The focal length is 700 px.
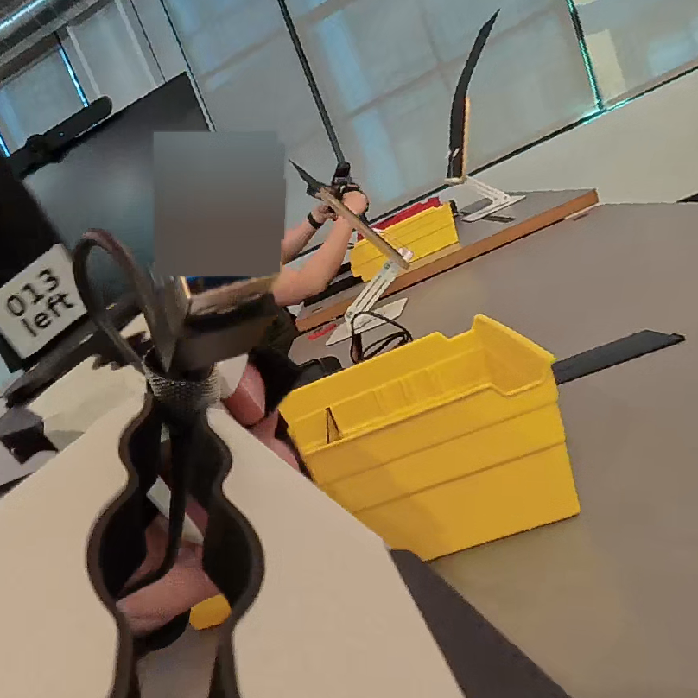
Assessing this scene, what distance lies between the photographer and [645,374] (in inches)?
26.88

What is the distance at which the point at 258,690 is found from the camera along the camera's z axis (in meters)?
0.068

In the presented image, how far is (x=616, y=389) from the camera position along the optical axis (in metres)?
0.672

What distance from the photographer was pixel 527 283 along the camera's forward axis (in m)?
1.316

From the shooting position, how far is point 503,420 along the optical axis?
0.444 m

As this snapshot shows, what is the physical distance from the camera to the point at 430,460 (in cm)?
44.7

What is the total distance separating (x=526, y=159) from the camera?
5.169 meters

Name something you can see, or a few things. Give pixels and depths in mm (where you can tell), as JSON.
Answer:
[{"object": "cable", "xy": [172, 484]}, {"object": "yellow bin", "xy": [437, 439], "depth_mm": 443}, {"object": "plug", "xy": [225, 314], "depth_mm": 125}]
